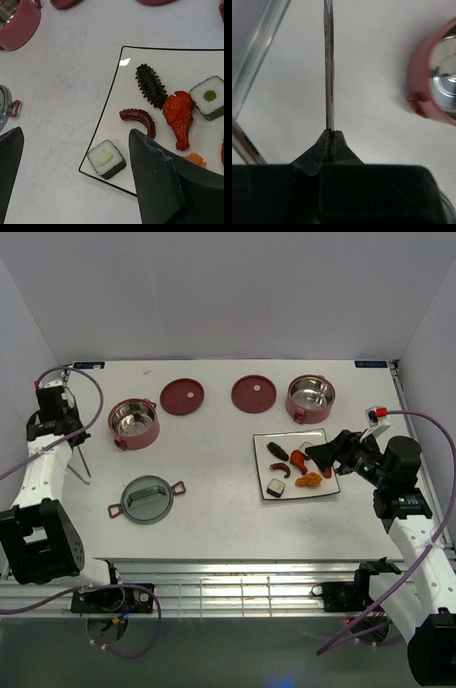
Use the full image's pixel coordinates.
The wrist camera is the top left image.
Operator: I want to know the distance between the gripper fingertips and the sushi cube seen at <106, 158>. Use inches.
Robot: 7.1 inches
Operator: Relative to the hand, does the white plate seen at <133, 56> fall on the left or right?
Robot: right
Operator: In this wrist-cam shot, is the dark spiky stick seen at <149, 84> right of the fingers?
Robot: yes
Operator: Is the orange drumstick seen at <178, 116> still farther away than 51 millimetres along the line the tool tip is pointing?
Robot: yes
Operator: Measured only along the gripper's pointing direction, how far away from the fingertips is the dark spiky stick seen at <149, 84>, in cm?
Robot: 15.8 centimetres
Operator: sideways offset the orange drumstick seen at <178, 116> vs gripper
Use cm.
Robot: right 12.1 centimetres
